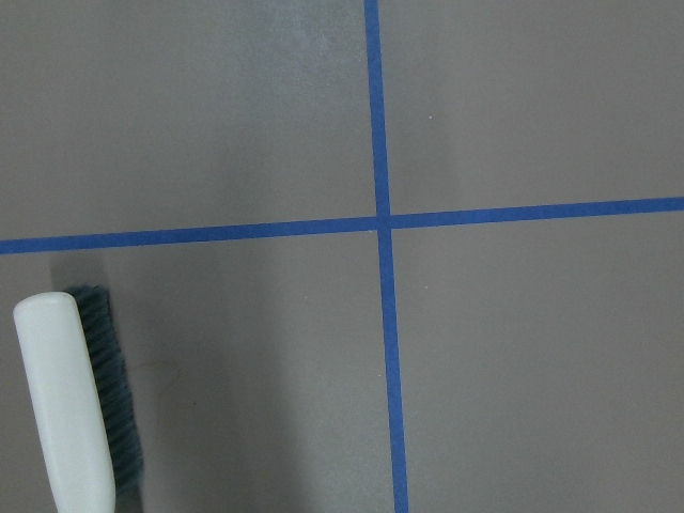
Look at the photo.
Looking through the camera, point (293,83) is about thirty-five centimetres away.
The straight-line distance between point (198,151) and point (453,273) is twenty centimetres.
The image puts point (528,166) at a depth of thirty-six centimetres.
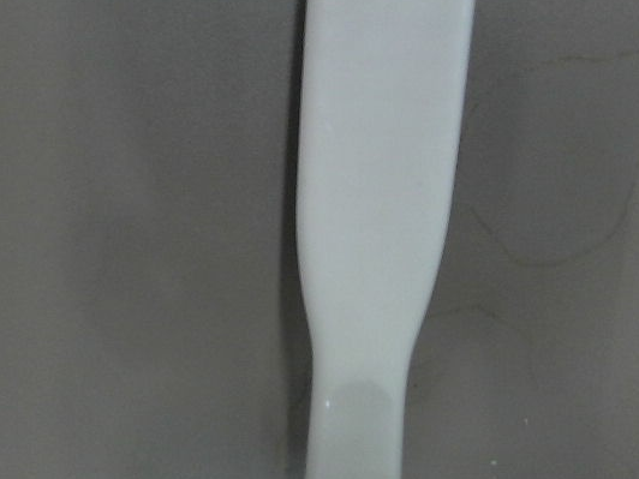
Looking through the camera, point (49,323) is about nineteen centimetres away.
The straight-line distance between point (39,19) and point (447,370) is eighteen centimetres.
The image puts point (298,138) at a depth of eighteen centimetres.
